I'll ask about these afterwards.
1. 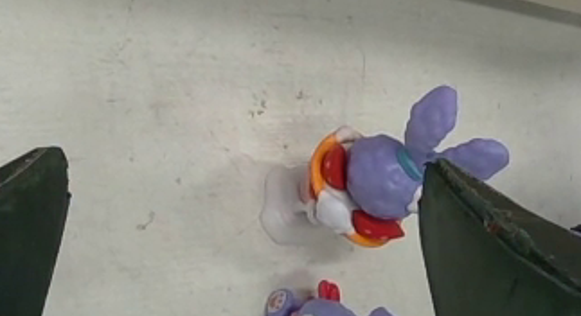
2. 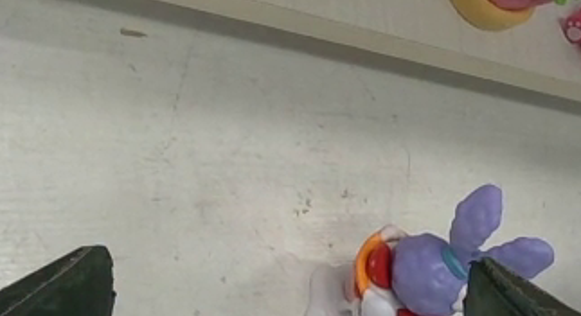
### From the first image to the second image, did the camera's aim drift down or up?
up

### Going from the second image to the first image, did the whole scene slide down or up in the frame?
up

